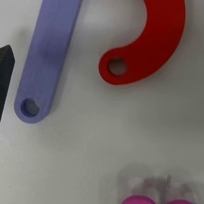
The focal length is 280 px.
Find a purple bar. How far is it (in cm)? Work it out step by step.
Pixel: (51, 37)
Endpoints: (33, 33), (69, 43)
Apparent span = √((69 - 33)² + (43 - 33)²) = 37 px
Actual span ≈ 1.9 cm
Distance from the camera = focal length × actual span / apparent span = 280 × 1.9 / 37 = 14.4 cm
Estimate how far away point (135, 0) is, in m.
0.141
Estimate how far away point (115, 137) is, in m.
0.145
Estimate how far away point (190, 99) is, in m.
0.141
